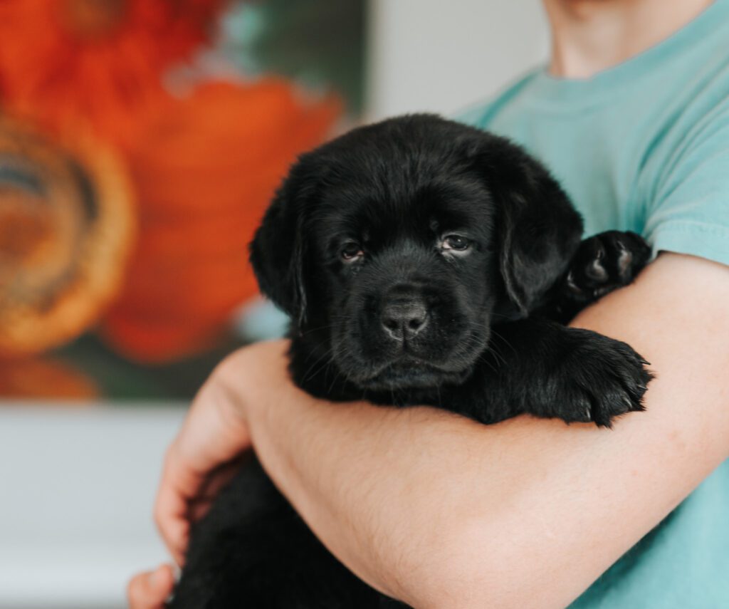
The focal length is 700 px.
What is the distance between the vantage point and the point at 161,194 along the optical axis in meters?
3.19

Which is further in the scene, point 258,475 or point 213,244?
point 213,244

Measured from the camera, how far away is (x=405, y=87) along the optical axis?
3369 mm

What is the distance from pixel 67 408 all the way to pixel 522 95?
8.96 feet

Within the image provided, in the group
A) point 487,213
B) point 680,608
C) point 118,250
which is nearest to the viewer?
point 680,608

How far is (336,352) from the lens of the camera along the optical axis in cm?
115

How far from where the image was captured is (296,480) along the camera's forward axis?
108 centimetres

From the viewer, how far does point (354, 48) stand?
10.5ft

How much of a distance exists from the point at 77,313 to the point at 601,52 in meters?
2.60

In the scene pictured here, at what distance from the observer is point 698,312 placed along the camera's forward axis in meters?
0.83

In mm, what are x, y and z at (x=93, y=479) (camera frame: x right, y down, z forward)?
(-1371, 886, 3531)

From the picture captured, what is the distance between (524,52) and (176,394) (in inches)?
92.8

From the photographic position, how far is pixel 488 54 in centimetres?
339

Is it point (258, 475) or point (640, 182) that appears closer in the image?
point (640, 182)

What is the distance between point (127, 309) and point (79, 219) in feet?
1.49

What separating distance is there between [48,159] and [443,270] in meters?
2.57

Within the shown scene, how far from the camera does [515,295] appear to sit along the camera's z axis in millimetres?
1126

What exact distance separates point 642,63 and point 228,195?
7.48ft

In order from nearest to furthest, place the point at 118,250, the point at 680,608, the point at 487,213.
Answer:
the point at 680,608 → the point at 487,213 → the point at 118,250

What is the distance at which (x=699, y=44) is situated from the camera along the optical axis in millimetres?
1103

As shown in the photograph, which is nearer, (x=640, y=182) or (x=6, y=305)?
(x=640, y=182)

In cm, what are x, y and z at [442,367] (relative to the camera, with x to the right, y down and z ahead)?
(12, 10, 107)

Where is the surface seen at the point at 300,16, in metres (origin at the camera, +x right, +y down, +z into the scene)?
(-0.29, -1.31, 3.17)
